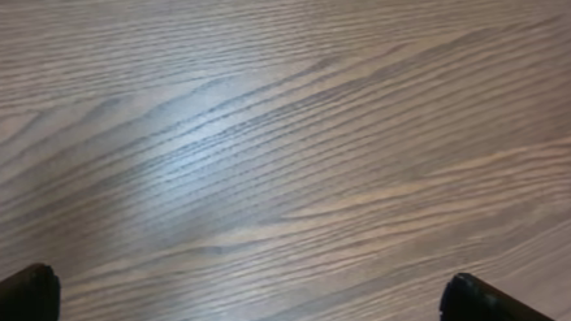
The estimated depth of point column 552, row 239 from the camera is four hundred thirty-five millimetres.
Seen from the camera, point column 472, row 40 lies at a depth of four hundred sixteen millimetres.
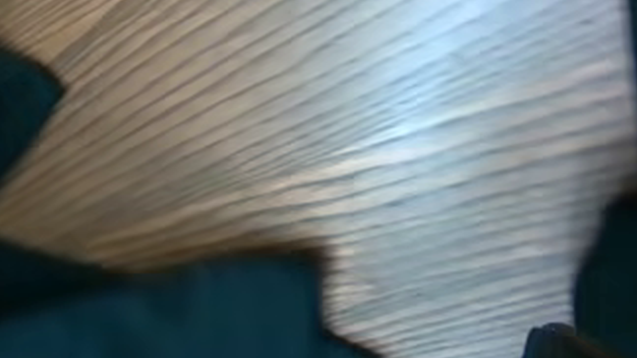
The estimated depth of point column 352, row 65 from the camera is three hundred one millimetres.
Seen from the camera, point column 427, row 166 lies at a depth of three hundred one millimetres.
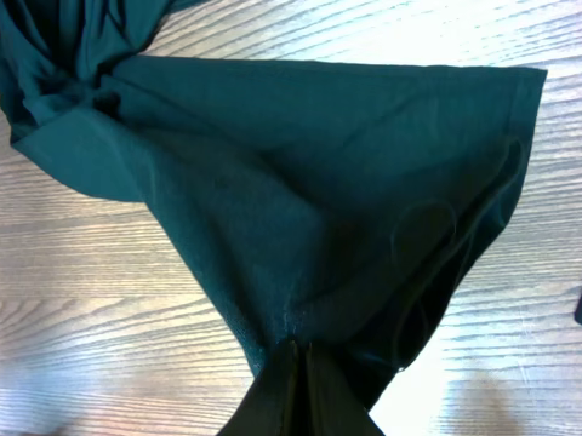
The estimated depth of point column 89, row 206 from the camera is four hundred ten millimetres.
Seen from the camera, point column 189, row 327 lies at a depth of four hundred three millimetres.
